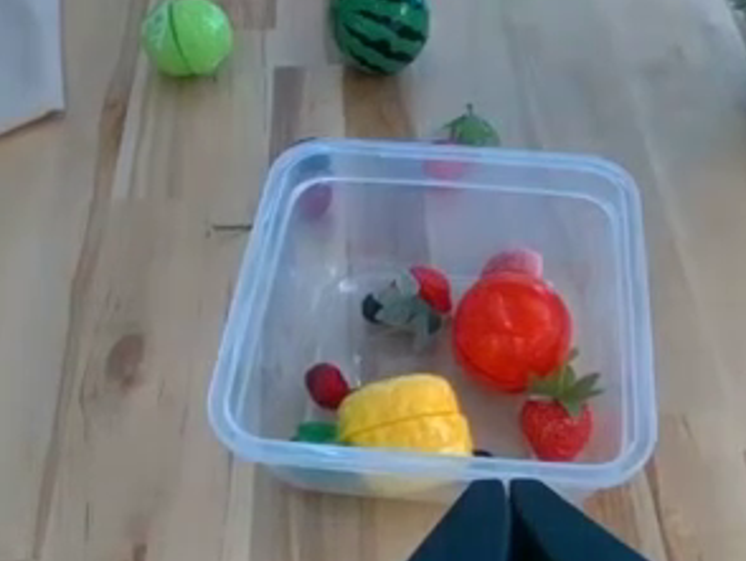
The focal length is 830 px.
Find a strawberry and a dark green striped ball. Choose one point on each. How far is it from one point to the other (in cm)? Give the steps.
Strawberry: at (554, 420), depth ≈ 36.1 cm
Dark green striped ball: at (379, 3), depth ≈ 48.0 cm
Gap in the image plane ≈ 25.1 cm
Depth gap = 48.0 - 36.1 = 11.9 cm
Distance = √(gap in the image plane² + depth gap²) = √(25.1² + 11.9²) = 27.8 cm
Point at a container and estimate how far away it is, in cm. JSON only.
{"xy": [379, 206], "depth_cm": 40.8}
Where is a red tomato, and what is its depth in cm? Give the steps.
Pixel: (513, 328)
Opposite edges: (452, 332), (569, 332)
Size in pixels = 569 - 452 = 117 px
Physical size ≈ 5.2 cm
Depth = focal length × physical size / size in pixels = 830 × 5.2 / 117 = 36.9 cm
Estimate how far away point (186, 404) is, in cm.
38.6
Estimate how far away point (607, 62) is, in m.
0.534
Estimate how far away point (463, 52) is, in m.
0.537
